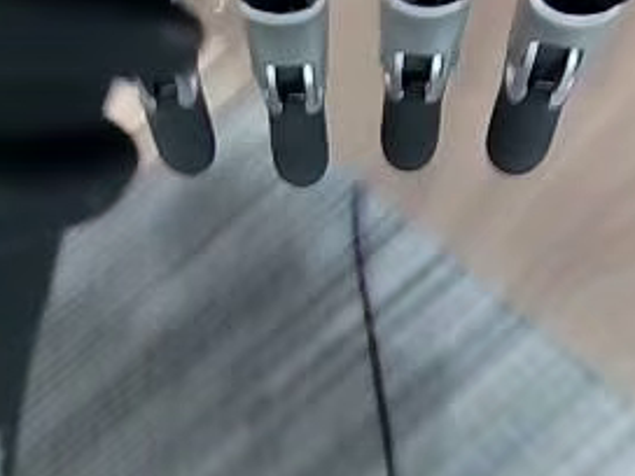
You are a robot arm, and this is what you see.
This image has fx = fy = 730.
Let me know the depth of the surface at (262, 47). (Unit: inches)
6.2in
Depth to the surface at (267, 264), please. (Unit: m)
0.578m
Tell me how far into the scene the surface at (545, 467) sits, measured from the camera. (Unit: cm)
55.1cm
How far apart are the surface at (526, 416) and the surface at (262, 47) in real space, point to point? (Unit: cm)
46.9cm
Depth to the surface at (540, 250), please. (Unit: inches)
17.8in
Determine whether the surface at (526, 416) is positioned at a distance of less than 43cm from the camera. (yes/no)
no
